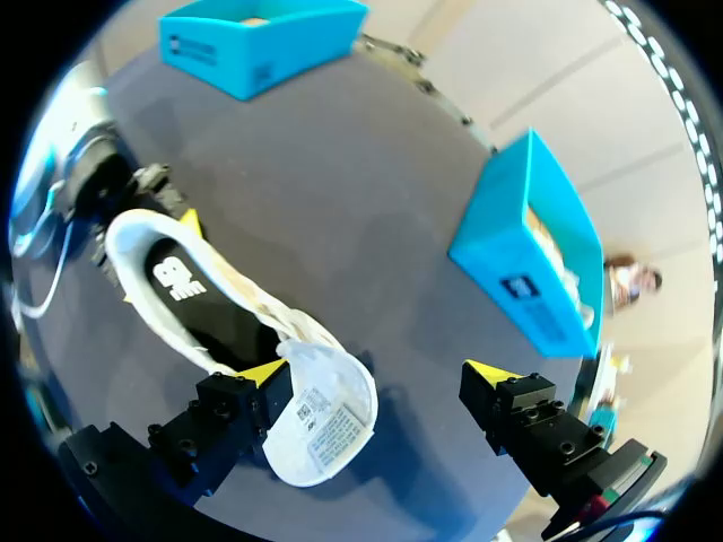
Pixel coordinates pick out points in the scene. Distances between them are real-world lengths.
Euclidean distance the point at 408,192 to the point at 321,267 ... 176 millimeters
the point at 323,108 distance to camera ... 310 millimeters
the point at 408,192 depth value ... 342 millimeters
